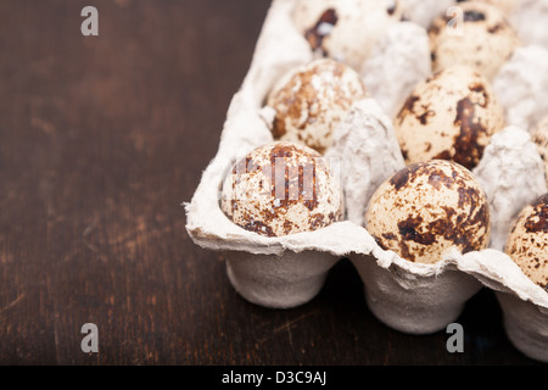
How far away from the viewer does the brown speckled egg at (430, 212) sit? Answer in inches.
8.1

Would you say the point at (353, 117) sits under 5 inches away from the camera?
no

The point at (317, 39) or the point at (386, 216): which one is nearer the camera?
point at (386, 216)

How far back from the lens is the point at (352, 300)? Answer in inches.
9.2

